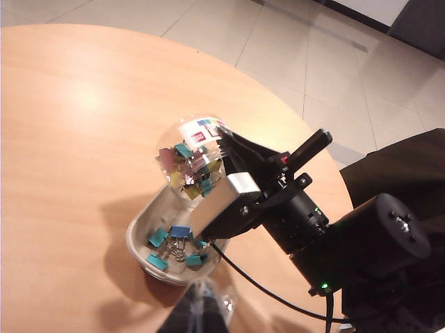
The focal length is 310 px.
Prompt: how far is the hand from the tray at (136, 234) at the finger tips
Give it in m.
Response: 0.309 metres

Prompt: What left-right shift would put the TCP in line with the jar at (190, 157) in m?
Response: Left by 0.034 metres

Prompt: How much more forward travel do the fingers need to be level with the jar at (190, 157) in m?
Response: 0.235 metres

